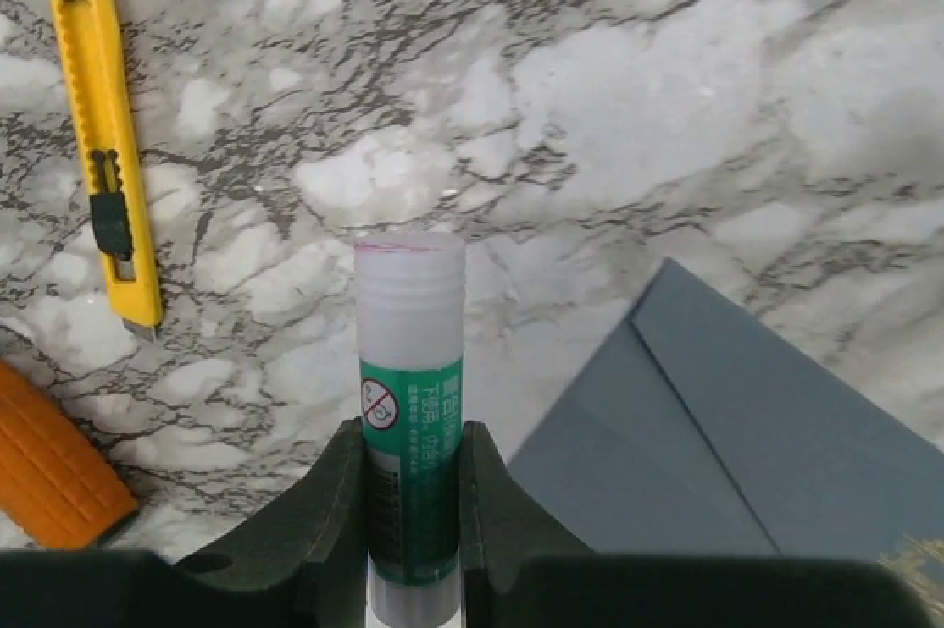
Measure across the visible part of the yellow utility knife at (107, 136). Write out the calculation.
Actual size ≈ 1.5 cm
Opposite edges: (78, 142), (133, 131)
Size in pixels = √((133 − 78)² + (142 − 131)²) = 56 px
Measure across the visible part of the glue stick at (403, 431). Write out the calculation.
Actual size ≈ 1.8 cm
Opposite edges: (363, 431), (460, 431)
Size in pixels = 460 − 363 = 97 px
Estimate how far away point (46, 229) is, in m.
0.181
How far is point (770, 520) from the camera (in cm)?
17.5
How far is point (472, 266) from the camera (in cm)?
17.0
